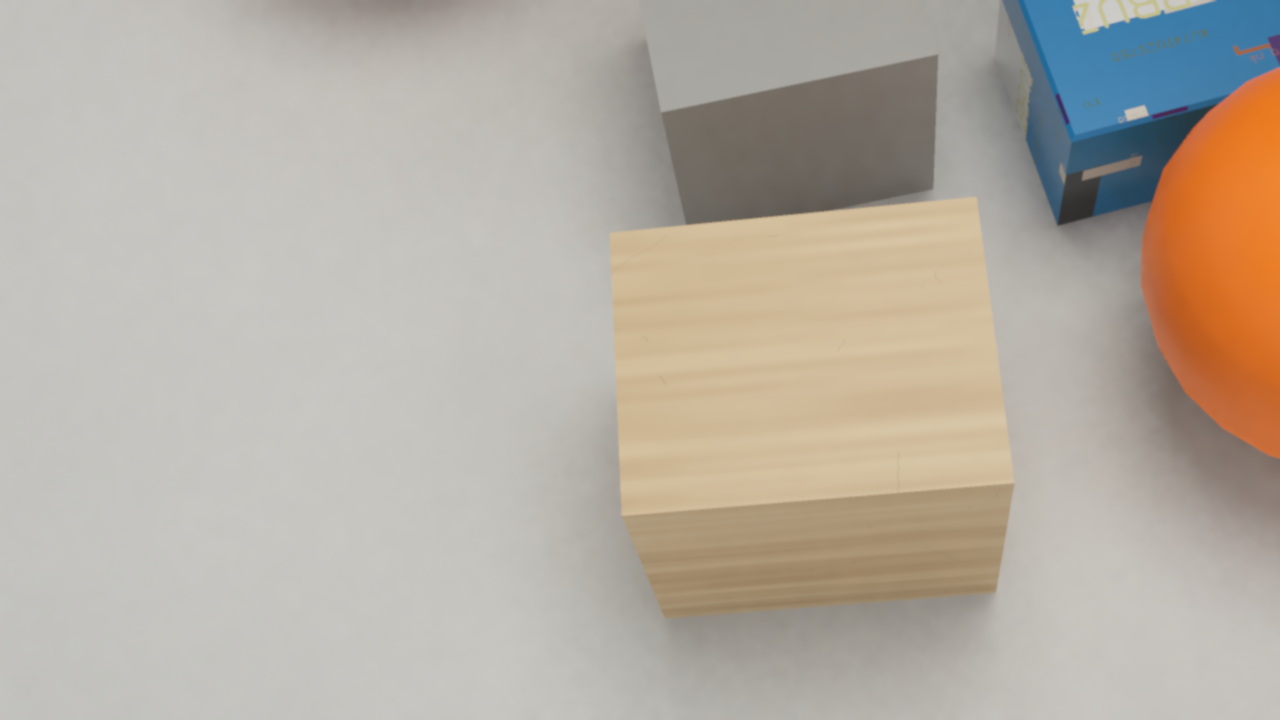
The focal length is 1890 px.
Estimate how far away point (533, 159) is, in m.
0.376
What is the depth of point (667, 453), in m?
0.286
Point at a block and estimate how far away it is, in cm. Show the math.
Position in the image: (811, 409)
Opposite edges: (618, 430), (1002, 393)
Size in pixels = sqrt((1002 - 618)^2 + (430 - 393)^2) = 386 px
Real size ≈ 5.8 cm
Distance = focal length * real size / size in pixels = 1890 * 5.8 / 386 = 28.4 cm
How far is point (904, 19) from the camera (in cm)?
32.2
